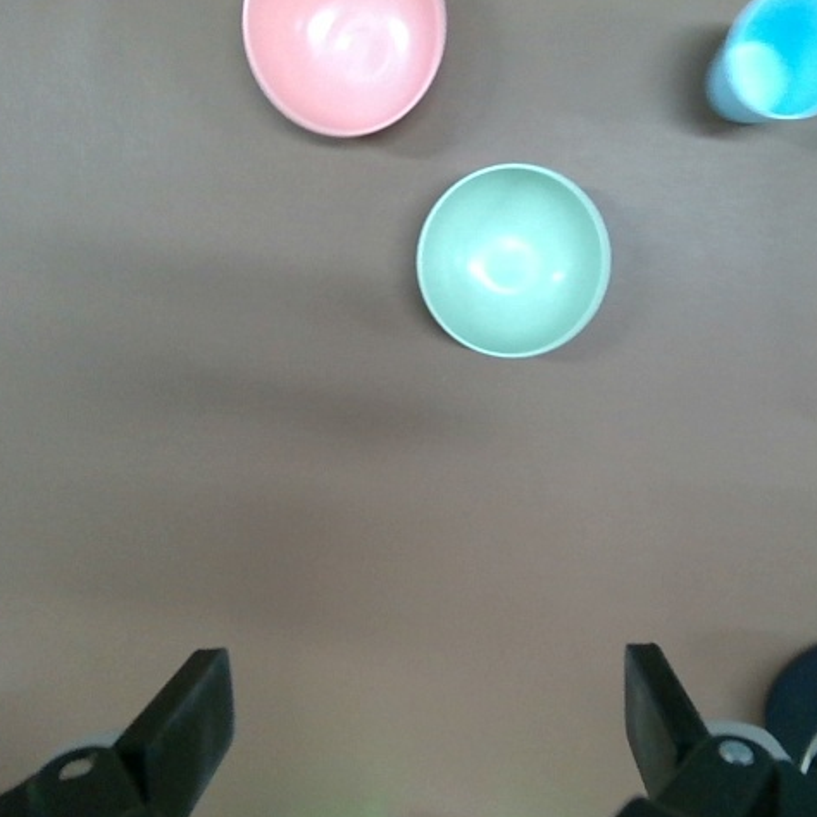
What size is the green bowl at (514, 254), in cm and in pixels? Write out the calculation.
True size: about 13.9 cm
Edges: (513, 164), (513, 357)
Apparent size = 357 - 164 = 193 px
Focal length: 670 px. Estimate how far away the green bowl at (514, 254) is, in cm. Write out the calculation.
Distance = focal length * true size / apparent size = 670 * 13.9 / 193 = 48.3 cm
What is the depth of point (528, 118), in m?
0.50
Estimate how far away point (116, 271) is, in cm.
52.7
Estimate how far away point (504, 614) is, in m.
0.59
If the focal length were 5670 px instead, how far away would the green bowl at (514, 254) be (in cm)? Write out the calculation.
Distance = focal length * true size / apparent size = 5670 * 13.9 / 193 = 408.4 cm
